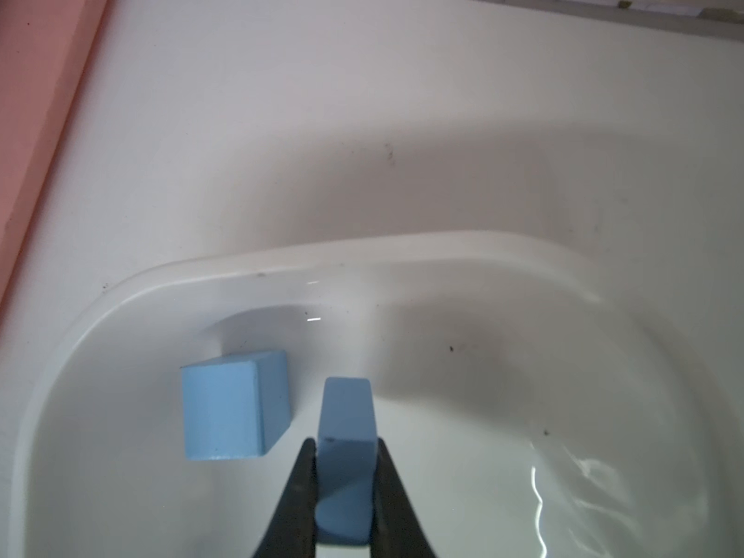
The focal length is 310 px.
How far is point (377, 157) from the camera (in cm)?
14.1
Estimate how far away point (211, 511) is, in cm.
13.7
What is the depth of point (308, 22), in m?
0.151
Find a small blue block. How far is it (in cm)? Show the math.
Location: (347, 431)
Endpoints: (316, 459), (375, 463)
Apparent size = sqrt((375 - 316)^2 + (463 - 459)^2) = 59 px
True size ≈ 1.5 cm
Depth = focal length * true size / apparent size = 310 * 1.5 / 59 = 7.9 cm
